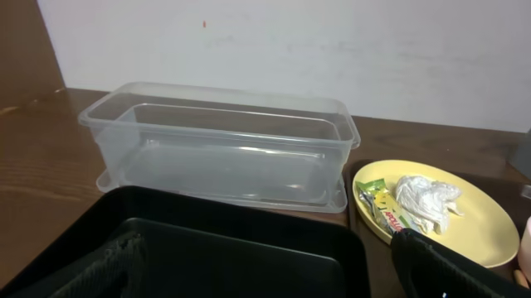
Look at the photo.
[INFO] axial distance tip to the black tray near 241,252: 5.3 in
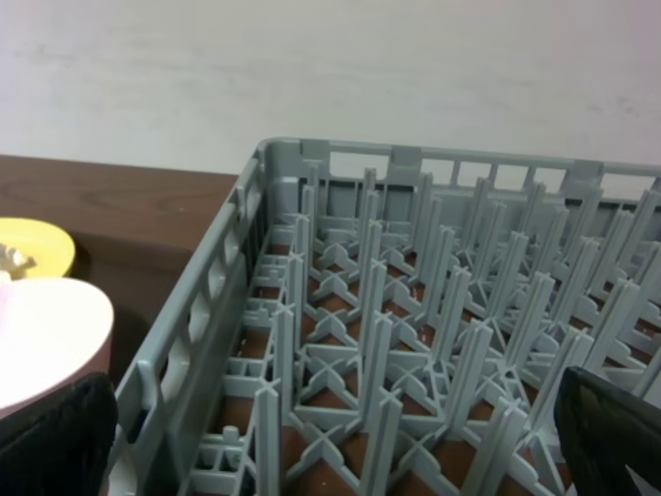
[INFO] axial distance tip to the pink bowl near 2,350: 6.7 in
